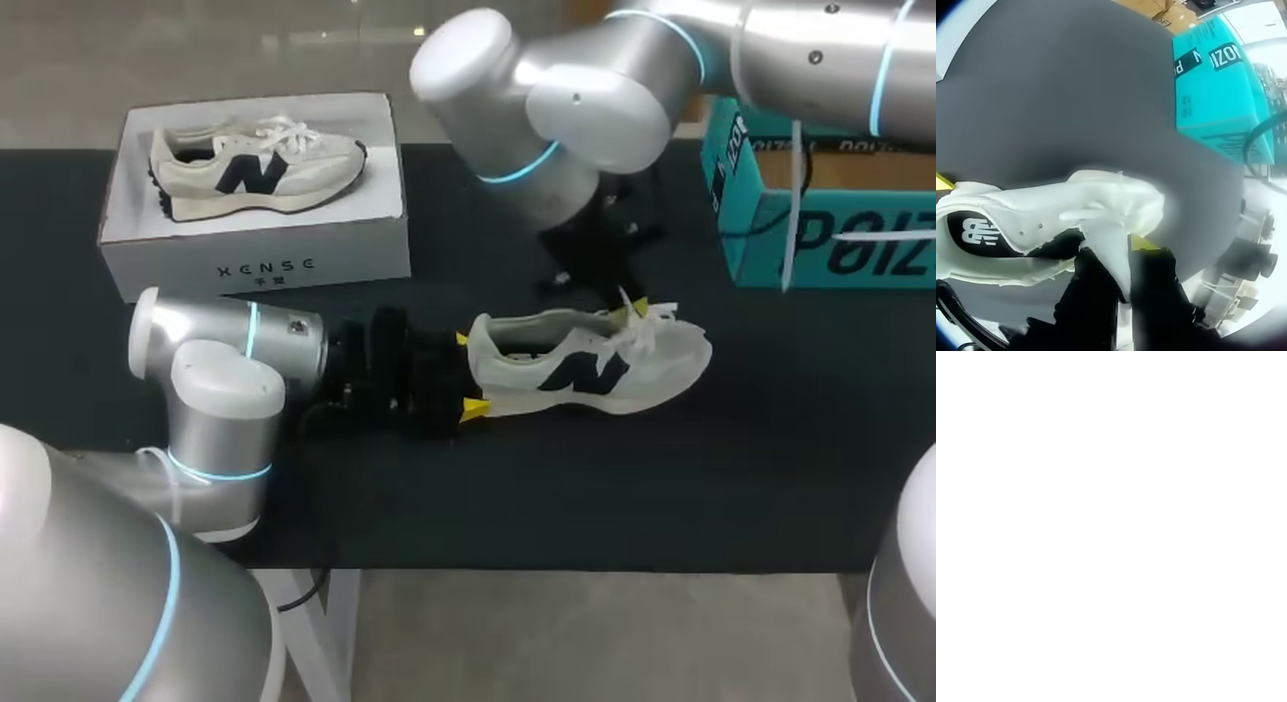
### What's the difference between how far the spot at (1233, 251) is and how far the spot at (1174, 211) is from the camera? Tell me briefly.
Estimated 0.956 m.

### camera to the spot at (1227, 235) distance pls
Tell me briefly.
0.440 m.

### please estimate depth for the spot at (1198, 301)
Tell me briefly.
Around 1.976 m.

### how far away is the spot at (1214, 127) from the camera in this shot
Tell me briefly.
Looks like 0.205 m.

### Camera-to-spot at (1018, 89) range? Tell me briefly.
The camera is 0.150 m from the spot at (1018, 89).

